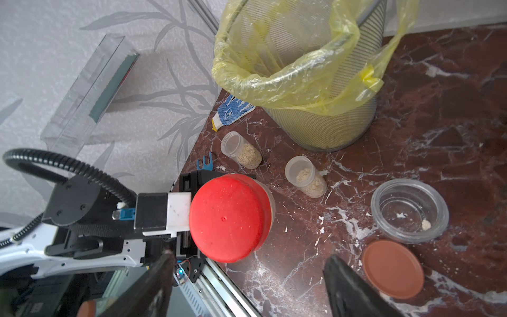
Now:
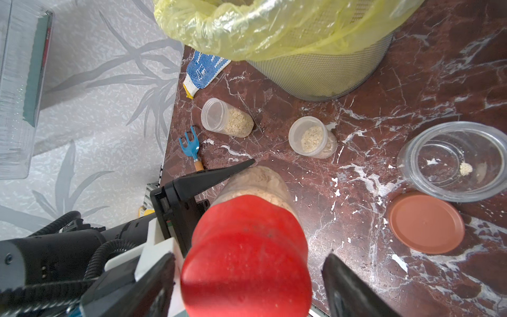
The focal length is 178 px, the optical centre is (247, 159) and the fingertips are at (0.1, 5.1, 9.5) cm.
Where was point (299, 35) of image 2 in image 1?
[296, 98]
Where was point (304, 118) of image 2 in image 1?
[299, 157]
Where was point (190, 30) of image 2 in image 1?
[231, 83]
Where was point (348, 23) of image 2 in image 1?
[327, 97]
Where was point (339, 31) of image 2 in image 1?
[322, 101]
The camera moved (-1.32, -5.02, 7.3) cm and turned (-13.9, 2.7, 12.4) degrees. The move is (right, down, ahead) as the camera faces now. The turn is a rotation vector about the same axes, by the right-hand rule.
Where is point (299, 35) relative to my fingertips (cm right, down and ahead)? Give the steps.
In image 1: (296, 98)
Lens distortion: small
Without the rotation = (296, 98) rotated by (13.9, -2.7, -12.4) degrees = (272, 36)
Disparity in x = 272 − 299 = -27 px
Pixels from centre = 272 − 247 = 25 px
Depth = (focal length × move right − pixels from centre × move ahead) / disparity = (178 × (-1.32) − 25 × 7.3) / (-27) = (-234.96 − 182.5) / (-27) = -417.46 / (-27) = 15.5 cm
Right of the camera ≈ 4.5 cm
Down from the camera ≈ -10.1 cm
Offset = (right, down, depth) − fingertips = (4.5, -10.1, 15.5) − (0.1, 5.1, 9.5) = (4.4, -15.2, 6.0) cm
Between the fingers? no
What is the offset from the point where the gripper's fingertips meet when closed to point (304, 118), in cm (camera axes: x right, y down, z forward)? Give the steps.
In image 1: (299, 157)
Lens distortion: small
Without the rotation = (299, 157) rotated by (13.9, -2.7, -12.4) degrees = (285, 103)
Disparity in x = 285 − 304 = -19 px
Pixels from centre = 285 − 247 = 38 px
Depth = (focal length × move right − pixels from centre × move ahead) / disparity = (178 × (-1.32) − 38 × 7.3) / (-19) = (-234.96 − 277.4) / (-19) = -512.36 / (-19) = 27.0 cm
Right of the camera ≈ 8.6 cm
Down from the camera ≈ -5.8 cm
Offset = (right, down, depth) − fingertips = (8.6, -5.8, 27.0) − (0.1, 5.1, 9.5) = (8.5, -10.9, 17.5) cm
Between the fingers? no
